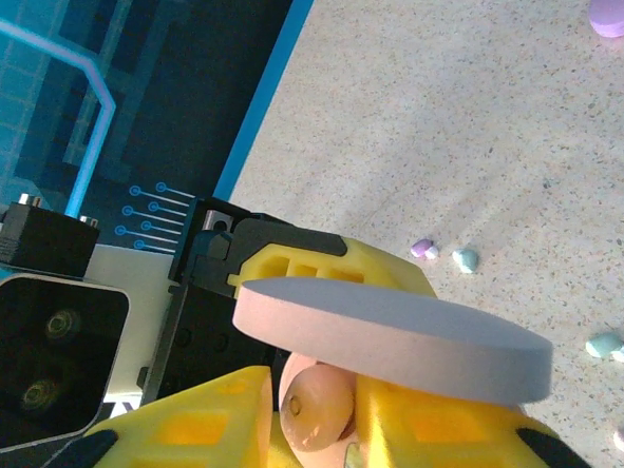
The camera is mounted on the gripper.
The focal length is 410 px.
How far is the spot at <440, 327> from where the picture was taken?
6.4 cm.
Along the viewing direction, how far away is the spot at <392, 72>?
50.8 cm.
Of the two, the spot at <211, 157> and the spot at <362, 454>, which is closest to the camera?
The spot at <362, 454>.
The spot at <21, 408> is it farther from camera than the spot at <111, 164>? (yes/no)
No.
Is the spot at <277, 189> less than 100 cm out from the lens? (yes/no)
Yes.
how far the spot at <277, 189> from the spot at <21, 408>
53.4 cm.
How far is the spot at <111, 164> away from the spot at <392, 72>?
44.7 cm.
